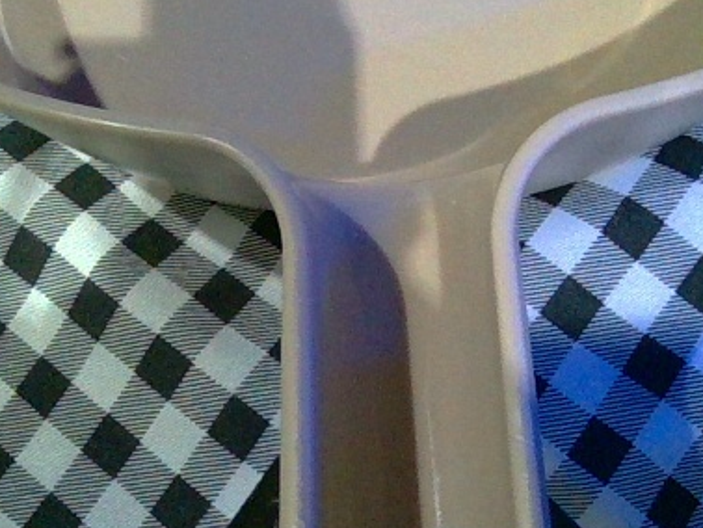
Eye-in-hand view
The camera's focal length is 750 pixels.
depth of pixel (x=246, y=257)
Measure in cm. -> 15.9 cm
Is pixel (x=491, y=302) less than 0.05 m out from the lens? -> no
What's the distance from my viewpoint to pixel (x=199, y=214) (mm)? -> 163 mm
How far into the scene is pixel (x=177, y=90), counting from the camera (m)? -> 0.166 m
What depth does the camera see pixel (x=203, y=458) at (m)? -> 0.148 m
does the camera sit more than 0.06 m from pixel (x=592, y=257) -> yes
